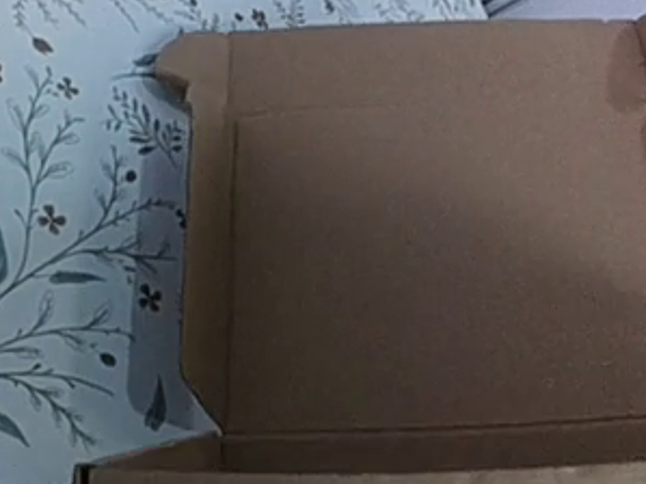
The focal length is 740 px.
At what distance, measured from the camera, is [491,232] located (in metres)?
0.368

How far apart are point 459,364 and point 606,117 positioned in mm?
159

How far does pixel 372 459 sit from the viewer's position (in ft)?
1.107

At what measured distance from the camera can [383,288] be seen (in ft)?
1.186

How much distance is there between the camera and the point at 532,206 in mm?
372

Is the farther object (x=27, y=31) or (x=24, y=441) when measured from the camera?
(x=27, y=31)

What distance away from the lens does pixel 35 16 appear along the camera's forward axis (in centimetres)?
34.9

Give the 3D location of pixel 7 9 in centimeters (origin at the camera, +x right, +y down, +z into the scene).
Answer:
(-15.6, -12.0, 33.6)

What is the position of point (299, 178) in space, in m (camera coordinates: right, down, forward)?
(-0.012, -0.033, 0.386)

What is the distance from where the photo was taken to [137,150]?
37.5cm

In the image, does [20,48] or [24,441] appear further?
[20,48]

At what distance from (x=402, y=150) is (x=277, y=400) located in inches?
5.71

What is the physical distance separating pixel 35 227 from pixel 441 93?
223 mm

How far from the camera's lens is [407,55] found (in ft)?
1.330

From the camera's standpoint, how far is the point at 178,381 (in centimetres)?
34.5

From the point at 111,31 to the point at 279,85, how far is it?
3.91 inches

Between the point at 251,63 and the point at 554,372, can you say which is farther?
the point at 251,63

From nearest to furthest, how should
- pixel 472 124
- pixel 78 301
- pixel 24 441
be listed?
pixel 24 441 < pixel 78 301 < pixel 472 124

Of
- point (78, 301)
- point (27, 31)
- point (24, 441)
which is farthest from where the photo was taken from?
point (27, 31)

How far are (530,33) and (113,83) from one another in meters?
0.234

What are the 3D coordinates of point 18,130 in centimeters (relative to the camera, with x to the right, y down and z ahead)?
(-14.0, -5.3, 31.9)

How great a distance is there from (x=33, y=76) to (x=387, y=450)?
0.819ft

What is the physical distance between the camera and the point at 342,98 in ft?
1.312
